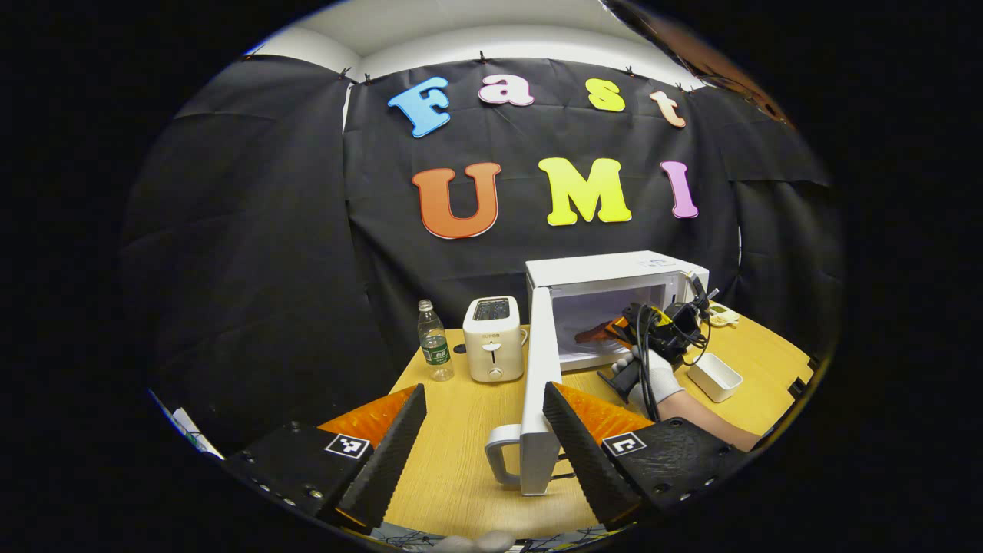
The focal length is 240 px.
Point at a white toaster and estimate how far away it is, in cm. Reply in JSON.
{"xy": [493, 342], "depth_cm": 46.4}
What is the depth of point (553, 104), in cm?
72.0
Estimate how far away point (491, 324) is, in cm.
47.4
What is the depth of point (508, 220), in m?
0.81
